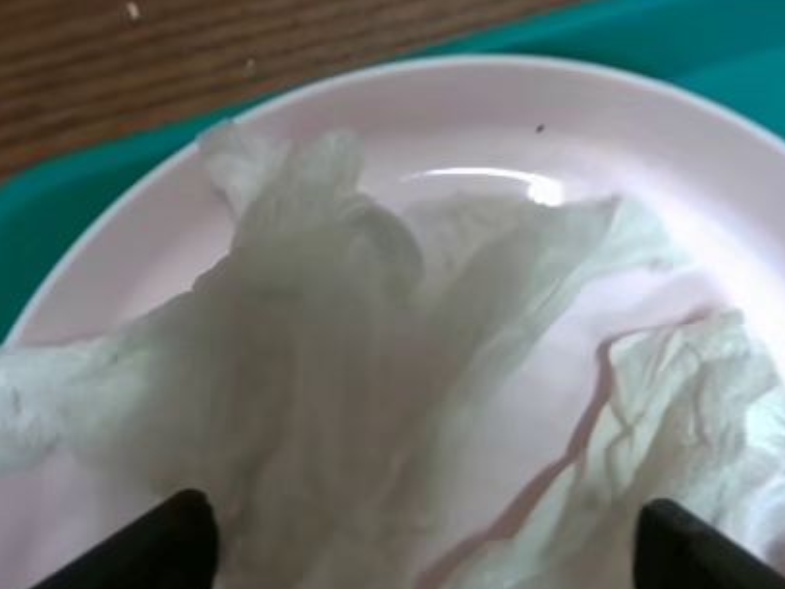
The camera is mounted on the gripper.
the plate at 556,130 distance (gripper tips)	71 mm
